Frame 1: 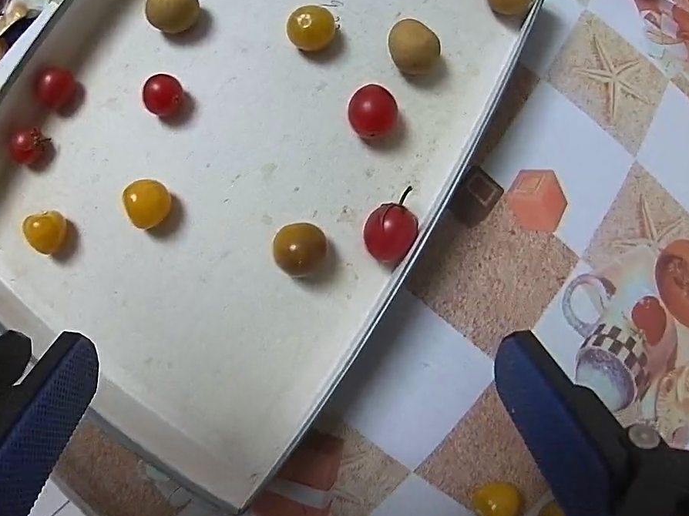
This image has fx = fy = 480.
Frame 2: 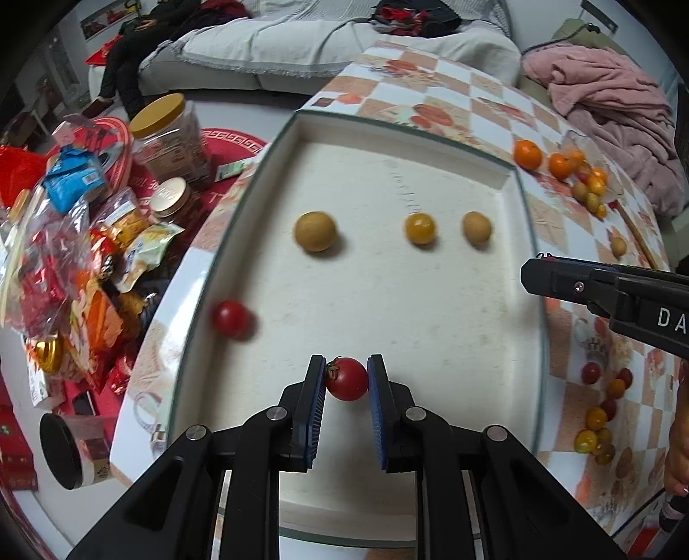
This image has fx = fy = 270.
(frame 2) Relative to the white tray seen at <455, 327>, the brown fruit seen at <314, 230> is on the left in the image.
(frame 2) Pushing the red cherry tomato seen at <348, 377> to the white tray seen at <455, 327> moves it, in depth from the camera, farther
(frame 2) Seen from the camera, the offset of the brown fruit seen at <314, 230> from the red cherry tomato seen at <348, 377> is 2.0cm to the left, 7.4cm up and 4.7cm forward.
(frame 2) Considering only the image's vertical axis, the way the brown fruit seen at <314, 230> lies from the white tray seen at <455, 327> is up.
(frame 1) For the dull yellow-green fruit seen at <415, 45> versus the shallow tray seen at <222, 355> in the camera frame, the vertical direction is up.
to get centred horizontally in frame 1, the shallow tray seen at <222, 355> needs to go right.
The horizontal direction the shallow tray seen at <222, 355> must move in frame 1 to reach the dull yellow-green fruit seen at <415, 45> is right.
